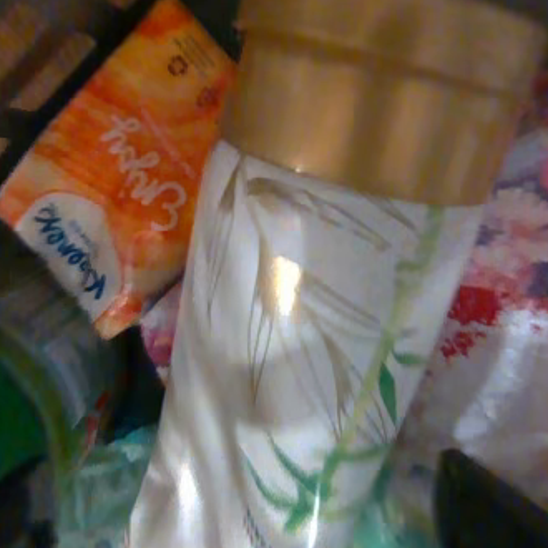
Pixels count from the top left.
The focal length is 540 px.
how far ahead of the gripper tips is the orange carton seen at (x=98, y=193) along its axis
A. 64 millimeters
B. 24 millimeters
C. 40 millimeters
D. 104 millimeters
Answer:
A
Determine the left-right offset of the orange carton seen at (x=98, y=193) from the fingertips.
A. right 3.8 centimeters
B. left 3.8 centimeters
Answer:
B
